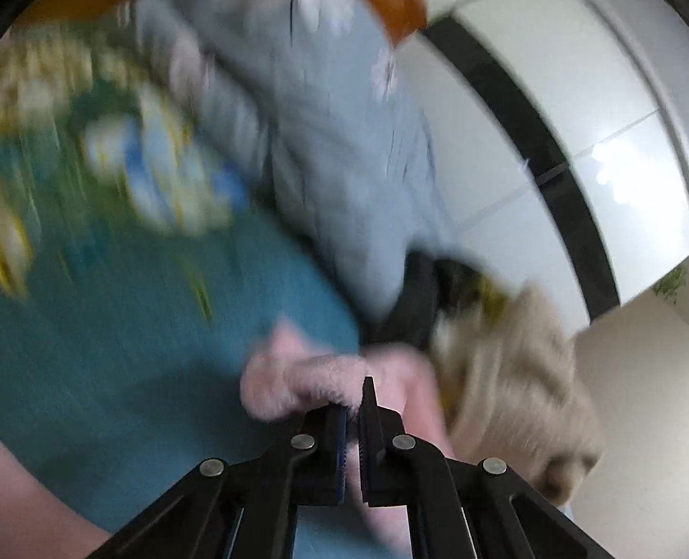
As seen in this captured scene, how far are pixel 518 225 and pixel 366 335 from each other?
1.498 metres

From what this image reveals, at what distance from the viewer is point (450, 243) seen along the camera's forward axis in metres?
1.045

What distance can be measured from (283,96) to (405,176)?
2.034ft

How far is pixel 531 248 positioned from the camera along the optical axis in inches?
56.20

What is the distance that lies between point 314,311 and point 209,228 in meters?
0.120

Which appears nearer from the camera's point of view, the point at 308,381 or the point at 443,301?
the point at 308,381

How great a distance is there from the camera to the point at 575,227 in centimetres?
128.5

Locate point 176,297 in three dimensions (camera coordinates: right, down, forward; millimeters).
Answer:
(-108, 9, 167)

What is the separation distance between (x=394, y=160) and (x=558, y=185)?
118.3 cm

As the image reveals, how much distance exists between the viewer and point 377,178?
320 millimetres

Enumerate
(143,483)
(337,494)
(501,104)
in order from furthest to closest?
(501,104)
(143,483)
(337,494)

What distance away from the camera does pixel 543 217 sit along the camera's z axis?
1340 mm

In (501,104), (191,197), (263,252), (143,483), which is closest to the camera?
(143,483)

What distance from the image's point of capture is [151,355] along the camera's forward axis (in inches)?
5.28

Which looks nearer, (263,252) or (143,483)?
(143,483)

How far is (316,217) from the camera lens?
0.285 m

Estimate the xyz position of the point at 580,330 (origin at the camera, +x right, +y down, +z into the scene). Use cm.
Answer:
(158.5, 30.1, 147.9)

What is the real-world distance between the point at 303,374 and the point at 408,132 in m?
0.821

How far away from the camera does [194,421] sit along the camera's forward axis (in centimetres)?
13.3

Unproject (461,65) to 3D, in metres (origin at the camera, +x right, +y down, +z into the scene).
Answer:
(0.605, -1.157, 1.156)

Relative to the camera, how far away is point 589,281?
1355 mm

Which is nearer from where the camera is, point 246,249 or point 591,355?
point 246,249

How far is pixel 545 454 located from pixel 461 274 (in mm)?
249
